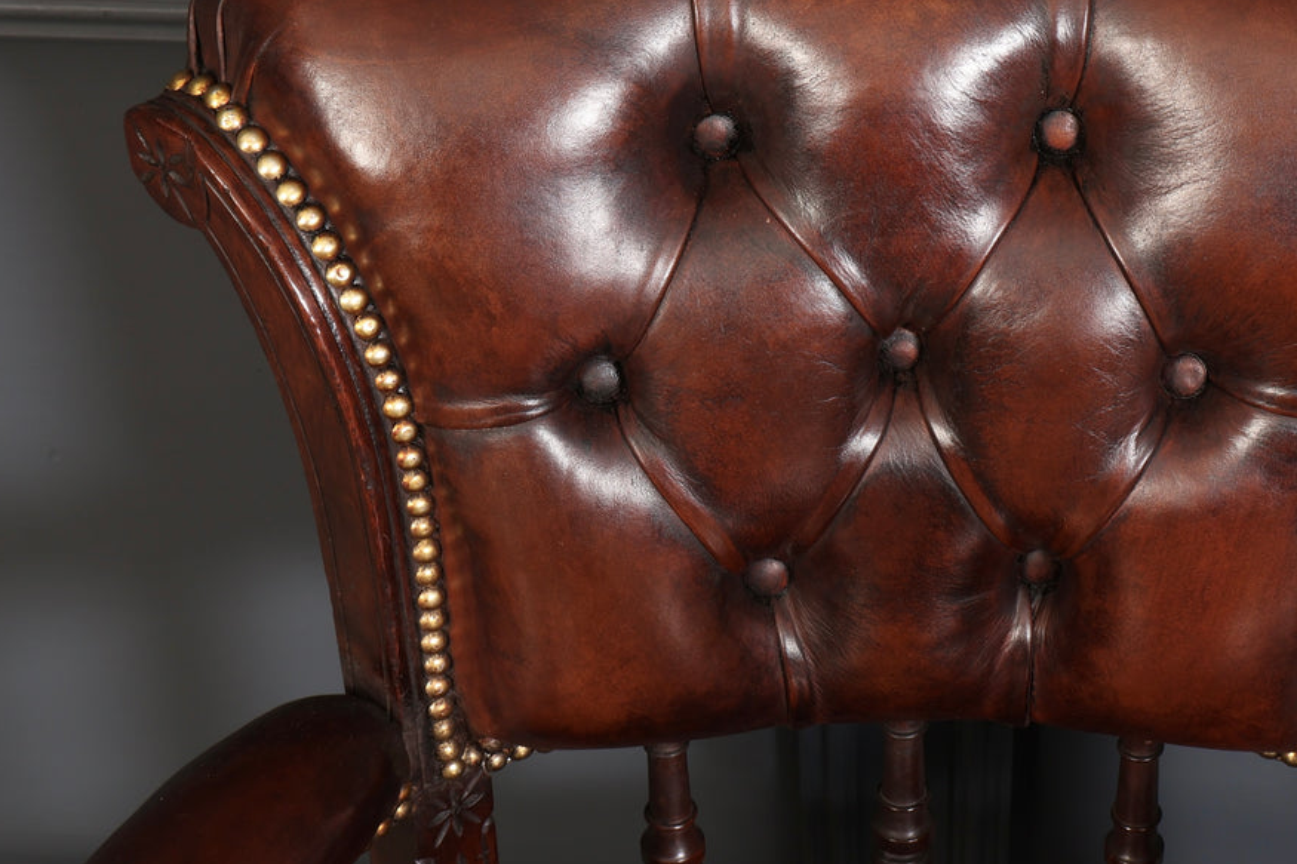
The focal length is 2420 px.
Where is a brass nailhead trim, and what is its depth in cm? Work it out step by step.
Pixel: (395, 417)
Edge pixels: (209, 76), (491, 763)
Span in pixels = sqrt((491 - 209)^2 + (763 - 76)^2) = 743 px
Actual span: about 30.6 cm
Depth = focal length * actual span / span in pixels = 2420 * 30.6 / 743 = 99.7 cm
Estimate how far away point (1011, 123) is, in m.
0.992
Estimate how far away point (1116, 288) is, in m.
1.010
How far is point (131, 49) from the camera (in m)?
1.259
